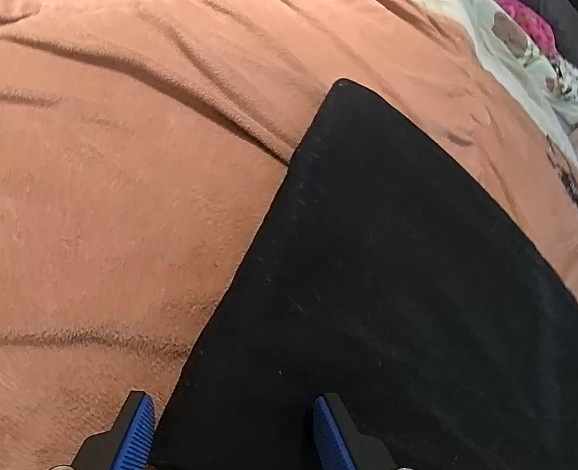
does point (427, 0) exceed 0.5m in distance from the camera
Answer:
yes
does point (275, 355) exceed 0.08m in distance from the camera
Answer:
yes
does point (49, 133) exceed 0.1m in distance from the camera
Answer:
yes
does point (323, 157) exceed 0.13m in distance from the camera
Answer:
yes
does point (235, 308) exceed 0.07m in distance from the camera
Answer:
yes
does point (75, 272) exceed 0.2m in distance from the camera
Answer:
no
